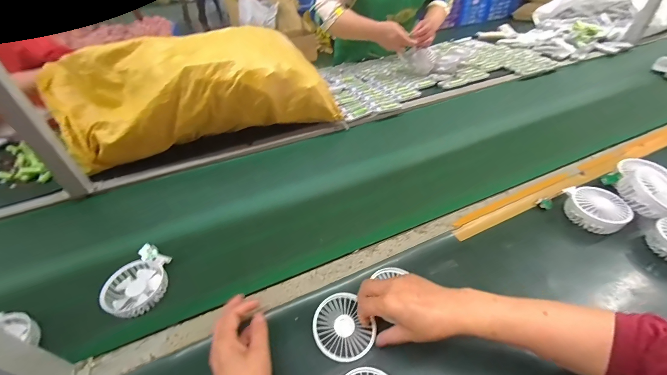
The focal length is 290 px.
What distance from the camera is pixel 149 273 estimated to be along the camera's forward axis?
489 millimetres

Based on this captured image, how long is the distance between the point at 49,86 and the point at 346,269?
83.1cm

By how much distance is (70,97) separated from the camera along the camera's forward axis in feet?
2.38

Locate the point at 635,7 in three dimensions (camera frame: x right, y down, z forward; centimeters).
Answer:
(113.6, -67.6, 109.7)

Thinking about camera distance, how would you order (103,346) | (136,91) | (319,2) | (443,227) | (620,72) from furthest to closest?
(620,72)
(319,2)
(136,91)
(443,227)
(103,346)

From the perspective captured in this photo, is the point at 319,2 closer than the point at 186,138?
No

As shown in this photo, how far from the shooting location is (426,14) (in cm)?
107.0

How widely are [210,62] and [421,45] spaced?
2.176 feet

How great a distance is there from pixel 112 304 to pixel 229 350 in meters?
0.25

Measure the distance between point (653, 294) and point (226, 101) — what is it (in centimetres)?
86.7

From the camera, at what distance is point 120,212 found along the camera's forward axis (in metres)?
0.68

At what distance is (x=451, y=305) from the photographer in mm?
339

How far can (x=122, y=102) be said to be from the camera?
72.0 centimetres

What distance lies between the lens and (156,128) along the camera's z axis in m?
0.67

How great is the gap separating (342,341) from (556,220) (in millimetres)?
458

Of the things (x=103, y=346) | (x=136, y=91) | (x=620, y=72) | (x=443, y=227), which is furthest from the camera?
(x=620, y=72)

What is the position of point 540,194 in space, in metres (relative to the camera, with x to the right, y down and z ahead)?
(0.408, 0.013, 0.575)

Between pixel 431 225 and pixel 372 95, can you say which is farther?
pixel 372 95

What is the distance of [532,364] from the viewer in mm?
386

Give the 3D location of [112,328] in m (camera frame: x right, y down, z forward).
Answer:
(-0.332, 0.212, 0.439)

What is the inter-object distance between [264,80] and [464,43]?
0.95 m

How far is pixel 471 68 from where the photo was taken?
1005 millimetres
